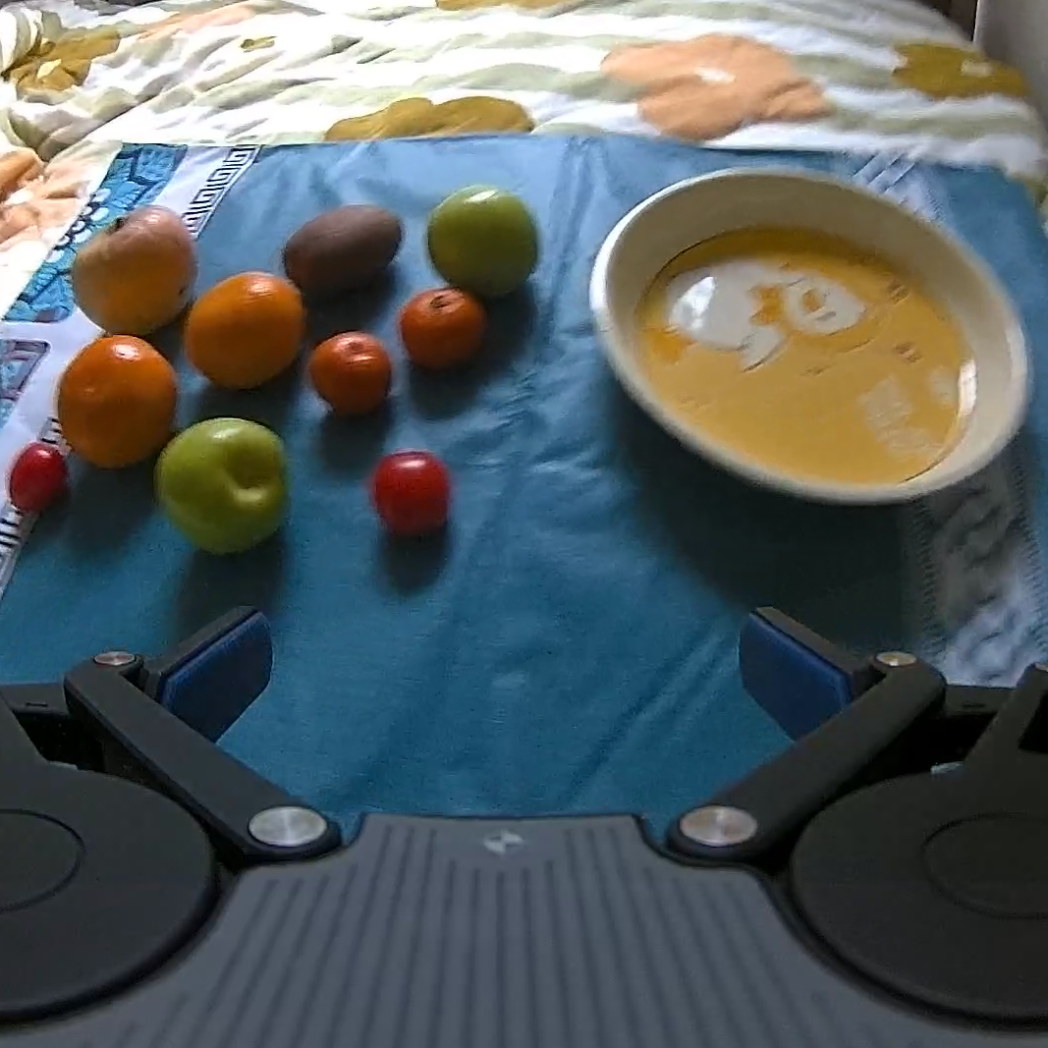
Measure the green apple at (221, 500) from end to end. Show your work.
Actual size: about 5.2 cm
Endpoints: (218, 418), (223, 553)
Size in pixels = sqrt((223 - 218)^2 + (553 - 418)^2) = 135 px
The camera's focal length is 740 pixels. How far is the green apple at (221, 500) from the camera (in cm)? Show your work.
Distance = focal length * actual size / size in pixels = 740 * 5.2 / 135 = 28.5 cm
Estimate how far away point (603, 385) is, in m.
0.319
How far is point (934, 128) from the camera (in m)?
0.736
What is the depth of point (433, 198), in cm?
42.2
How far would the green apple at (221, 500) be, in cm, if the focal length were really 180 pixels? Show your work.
Distance = focal length * actual size / size in pixels = 180 * 5.2 / 135 = 6.9 cm
